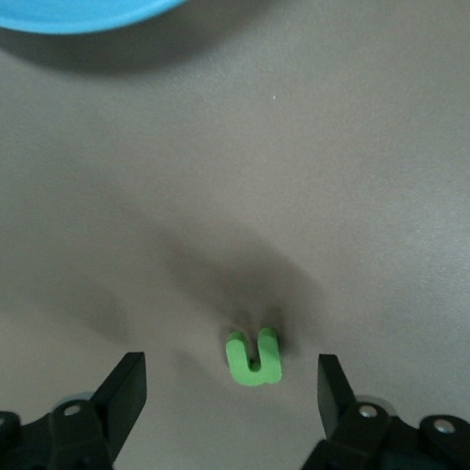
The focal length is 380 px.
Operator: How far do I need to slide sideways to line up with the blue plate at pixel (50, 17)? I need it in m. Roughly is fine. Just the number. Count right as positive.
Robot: -0.06
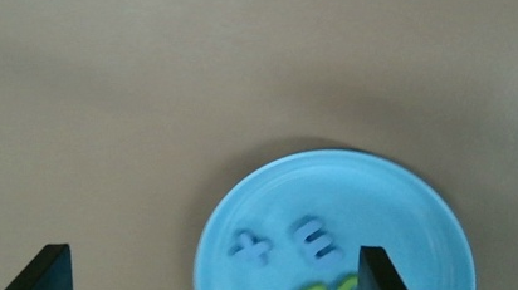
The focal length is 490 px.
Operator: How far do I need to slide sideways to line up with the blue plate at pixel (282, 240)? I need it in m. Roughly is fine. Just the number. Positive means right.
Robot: +0.04
